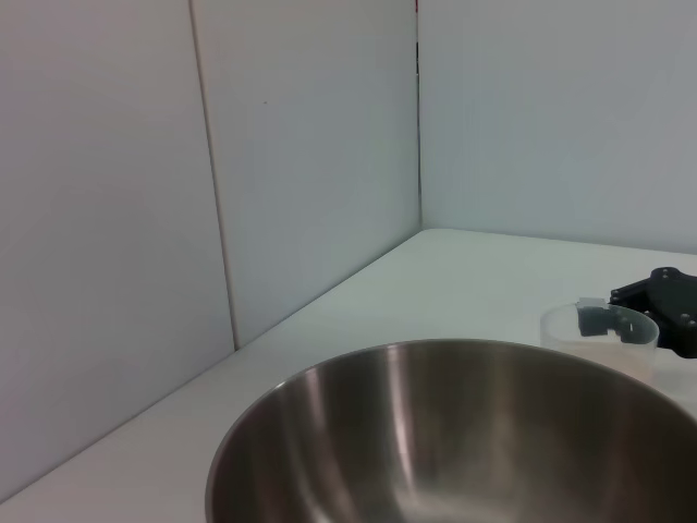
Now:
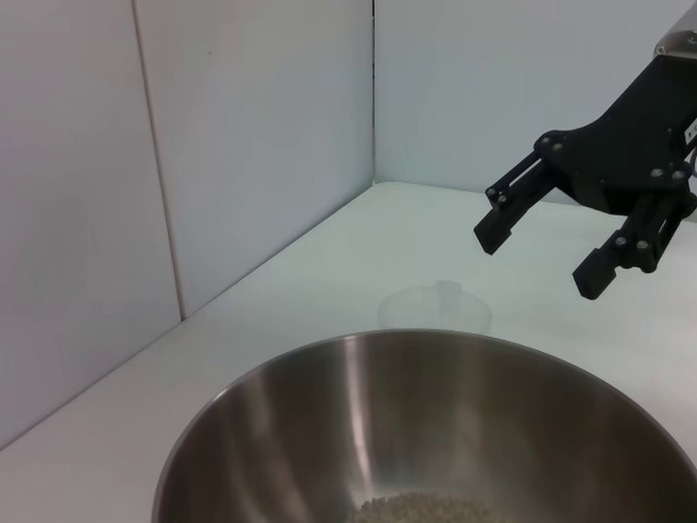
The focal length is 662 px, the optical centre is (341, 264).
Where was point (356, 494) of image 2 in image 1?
[402, 500]
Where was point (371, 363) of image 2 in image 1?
[413, 372]
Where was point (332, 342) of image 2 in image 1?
[375, 350]
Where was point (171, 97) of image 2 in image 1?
[232, 142]
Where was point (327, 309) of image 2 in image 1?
[374, 340]
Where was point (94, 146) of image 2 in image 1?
[164, 183]
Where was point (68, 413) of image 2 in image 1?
[133, 427]
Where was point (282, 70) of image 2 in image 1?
[333, 120]
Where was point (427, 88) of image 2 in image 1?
[470, 138]
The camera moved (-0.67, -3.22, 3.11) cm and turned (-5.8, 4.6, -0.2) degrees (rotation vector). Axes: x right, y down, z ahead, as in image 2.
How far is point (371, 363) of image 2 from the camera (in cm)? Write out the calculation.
Same point in image 1: (413, 372)
Lens distortion: small
With the camera's turn undone = (413, 372) rotated by (5.8, -4.6, 0.2) degrees = (359, 304)
Parallax in y = 304 − 363 = -59 px
Pixels from centre = 304 − 264 = 40 px
Depth = (focal length × move down − pixels from centre × move ahead) ÷ parallax = (662 × (-3.22) − 40 × 3.11) ÷ (-59) = (-2131.64 − 124.4) ÷ (-59) = -2256.04 ÷ (-59) = 38.2 cm
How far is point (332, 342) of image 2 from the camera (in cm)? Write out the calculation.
Same point in image 1: (375, 350)
Lens distortion: small
With the camera's turn undone = (375, 350) rotated by (5.8, -4.6, 0.2) degrees = (322, 282)
Parallax in y = 282 − 342 = -60 px
Pixels from centre = 282 − 264 = 18 px
Depth = (focal length × move down − pixels from centre × move ahead) ÷ parallax = (662 × (-3.22) − 18 × 3.11) ÷ (-60) = (-2131.64 − 55.98) ÷ (-60) = -2187.62 ÷ (-60) = 36.5 cm
